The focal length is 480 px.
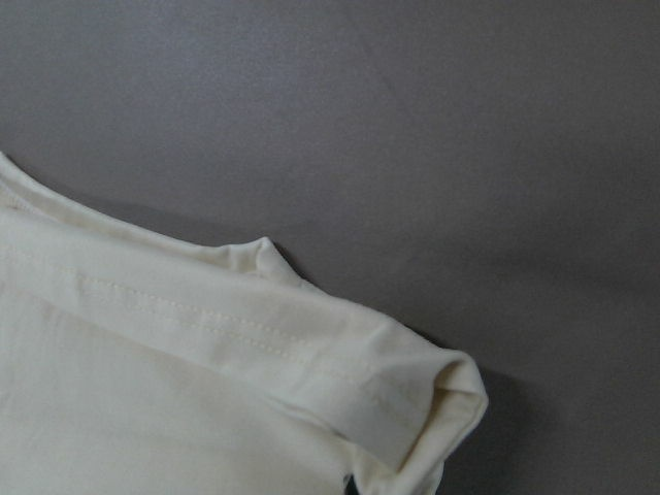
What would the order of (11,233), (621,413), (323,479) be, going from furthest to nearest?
(11,233), (323,479), (621,413)

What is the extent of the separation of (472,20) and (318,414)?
13.9 centimetres

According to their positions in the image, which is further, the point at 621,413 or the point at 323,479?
the point at 323,479

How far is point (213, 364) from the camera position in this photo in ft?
0.598

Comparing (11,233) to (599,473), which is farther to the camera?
(11,233)

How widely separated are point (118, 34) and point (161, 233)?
90 mm

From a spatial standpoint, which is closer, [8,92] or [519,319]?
[519,319]

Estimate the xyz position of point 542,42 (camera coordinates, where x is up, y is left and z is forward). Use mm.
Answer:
(63, -66, 148)

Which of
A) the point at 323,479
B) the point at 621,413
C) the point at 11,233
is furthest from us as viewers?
the point at 11,233

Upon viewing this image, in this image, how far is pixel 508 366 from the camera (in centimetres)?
15.3

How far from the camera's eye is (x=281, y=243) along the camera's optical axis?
0.181 m

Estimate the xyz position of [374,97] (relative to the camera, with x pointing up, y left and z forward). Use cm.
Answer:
(5.2, -1.5, 16.7)

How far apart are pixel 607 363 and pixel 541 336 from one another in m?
0.020

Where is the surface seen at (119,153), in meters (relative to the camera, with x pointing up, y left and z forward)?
(0.041, 0.093, 0.208)

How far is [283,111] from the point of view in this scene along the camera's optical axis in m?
0.180

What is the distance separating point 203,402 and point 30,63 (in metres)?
0.179

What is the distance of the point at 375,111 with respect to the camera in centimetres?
16.7

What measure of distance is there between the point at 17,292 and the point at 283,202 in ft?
0.462

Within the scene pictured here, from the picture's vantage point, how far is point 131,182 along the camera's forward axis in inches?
8.10

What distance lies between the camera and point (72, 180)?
218 mm

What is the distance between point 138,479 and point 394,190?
0.157 metres

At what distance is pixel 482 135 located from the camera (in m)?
0.155

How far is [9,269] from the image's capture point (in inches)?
8.69
